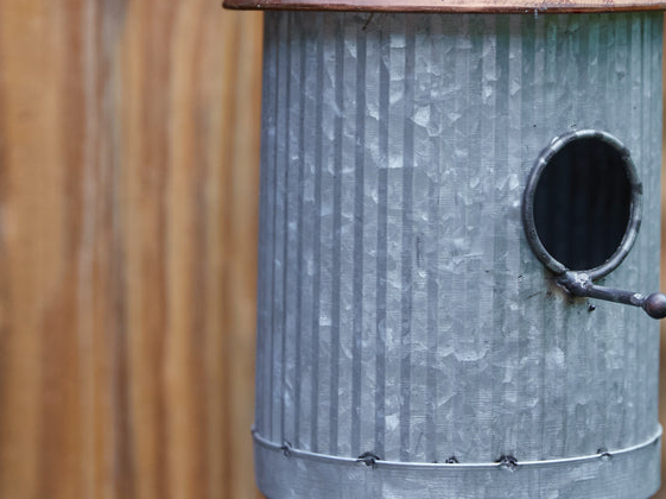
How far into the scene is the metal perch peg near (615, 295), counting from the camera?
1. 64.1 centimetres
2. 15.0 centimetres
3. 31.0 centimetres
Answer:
1. 64.1 centimetres
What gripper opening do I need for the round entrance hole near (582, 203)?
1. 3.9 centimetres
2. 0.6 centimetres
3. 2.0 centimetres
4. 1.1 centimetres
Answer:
1. 3.9 centimetres
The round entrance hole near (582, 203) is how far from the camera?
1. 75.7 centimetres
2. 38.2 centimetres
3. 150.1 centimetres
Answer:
1. 75.7 centimetres
